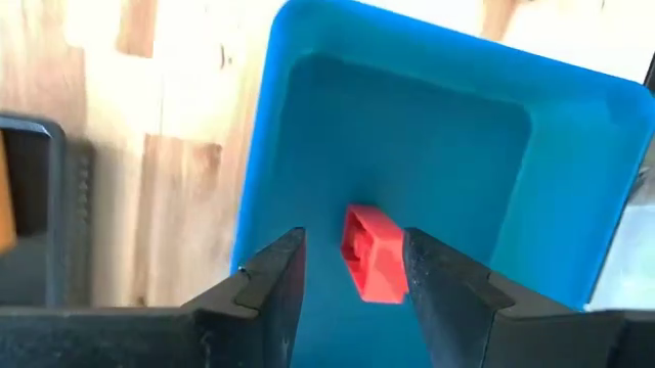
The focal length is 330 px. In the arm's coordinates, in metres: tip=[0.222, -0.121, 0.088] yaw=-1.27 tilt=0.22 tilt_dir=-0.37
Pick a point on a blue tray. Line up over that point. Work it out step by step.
Blue tray: at (573, 122)
Where the gripper would land: (323, 188)
Error right in the picture ~ 0.146 m
Error up in the picture ~ 0.042 m
Picture right, in the arm's axes = (cos(yaw), sin(yaw)) = (cos(-1.27), sin(-1.27)) = (0.296, -0.955)
Picture up, in the arm's axes = (-sin(yaw), cos(yaw)) = (0.955, 0.296)
Move = error right * picture right + error up * picture up = 0.146 * (0.296, -0.955) + 0.042 * (0.955, 0.296) = (0.083, -0.127) m
Target = tip + move = (0.222, -0.121) + (0.083, -0.127) = (0.305, -0.248) m
Distance to move = sqrt(0.083**2 + (-0.127)**2) = 0.152 m
Lined up before moving (within 0.02 m)? 0.152 >= 0.02, so no
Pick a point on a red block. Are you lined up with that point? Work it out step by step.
Red block: at (370, 255)
Where the gripper would land: (323, 188)
Error right in the picture ~ 0.012 m
Error up in the picture ~ -0.017 m
Picture right, in the arm's axes = (cos(yaw), sin(yaw)) = (cos(-1.27), sin(-1.27)) = (0.296, -0.955)
Picture up, in the arm's axes = (-sin(yaw), cos(yaw)) = (0.955, 0.296)
Move = error right * picture right + error up * picture up = 0.012 * (0.296, -0.955) + (-0.017) * (0.955, 0.296) = (-0.013, -0.016) m
Target = tip + move = (0.222, -0.121) + (-0.013, -0.016) = (0.209, -0.137) m
Distance to move = sqrt((-0.013)**2 + (-0.016)**2) = 0.021 m
Lined up (within 0.02 m)? 0.021 >= 0.02, so no
